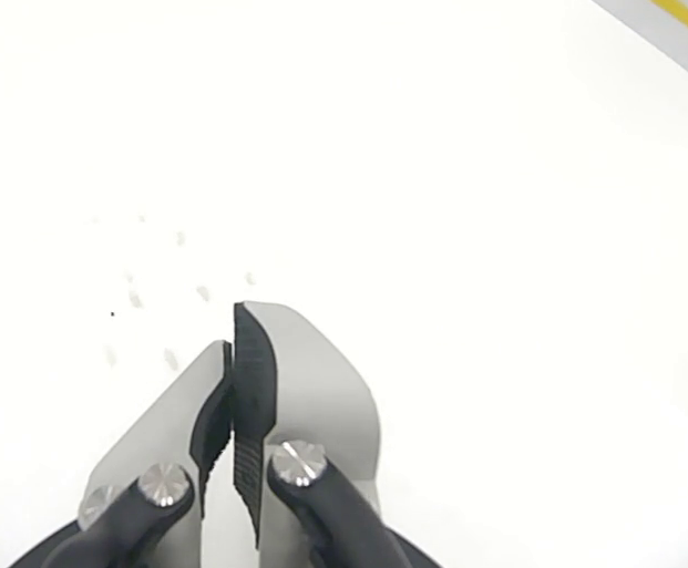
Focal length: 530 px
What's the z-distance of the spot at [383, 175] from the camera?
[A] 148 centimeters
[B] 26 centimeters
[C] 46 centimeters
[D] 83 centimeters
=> [B] 26 centimeters
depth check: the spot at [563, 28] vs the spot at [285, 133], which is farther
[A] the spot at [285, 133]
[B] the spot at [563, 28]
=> [B] the spot at [563, 28]
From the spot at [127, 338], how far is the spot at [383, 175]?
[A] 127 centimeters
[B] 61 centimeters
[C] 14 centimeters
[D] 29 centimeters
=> [C] 14 centimeters
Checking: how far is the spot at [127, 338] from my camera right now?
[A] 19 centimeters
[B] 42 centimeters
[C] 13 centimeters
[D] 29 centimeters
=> [A] 19 centimeters
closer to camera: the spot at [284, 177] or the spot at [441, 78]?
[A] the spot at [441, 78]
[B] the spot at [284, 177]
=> [B] the spot at [284, 177]
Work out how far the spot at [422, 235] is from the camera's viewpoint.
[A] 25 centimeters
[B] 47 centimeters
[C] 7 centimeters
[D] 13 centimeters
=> [A] 25 centimeters
